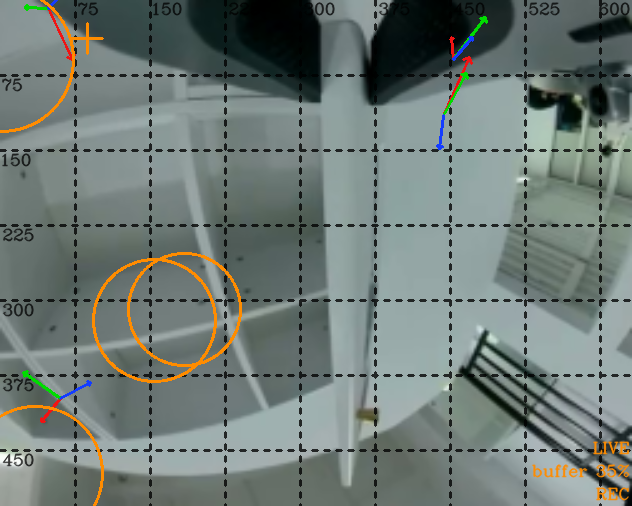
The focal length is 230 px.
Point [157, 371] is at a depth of 23.8 in.
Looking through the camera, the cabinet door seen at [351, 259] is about 4.8 in away.
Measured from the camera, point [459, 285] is 46.6 in away.
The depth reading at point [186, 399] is 21.4 in.
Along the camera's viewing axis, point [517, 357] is 64.1 in out.
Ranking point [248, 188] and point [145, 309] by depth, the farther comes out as point [248, 188].
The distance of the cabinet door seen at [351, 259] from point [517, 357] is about 99.7 in.
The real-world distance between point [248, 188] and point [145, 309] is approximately 12.9 in.
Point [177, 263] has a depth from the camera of 20.7 in.
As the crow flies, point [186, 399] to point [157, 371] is 5.6 in.
